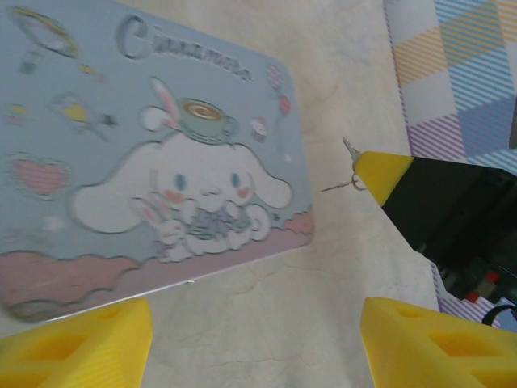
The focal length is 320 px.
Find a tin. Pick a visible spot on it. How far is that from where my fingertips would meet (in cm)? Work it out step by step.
Where the fingertips would meet: at (256, 315), depth ~ 9.3 cm
Tin: at (97, 106), depth ~ 12.8 cm
Forward = object depth - fingertip depth = 12.8 - 9.3 = 3.5 cm
Right of the fingertips ~ -6.4 cm
Down from the fingertips ~ -7.1 cm
Total distance = sqrt(forward**2 + right**2 + down**2) = sqrt(3.5**2 + (-6.4)**2 + (-7.1)**2) = 10.2 cm
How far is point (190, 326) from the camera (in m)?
0.223
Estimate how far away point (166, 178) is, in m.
0.146
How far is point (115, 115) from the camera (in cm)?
13.3
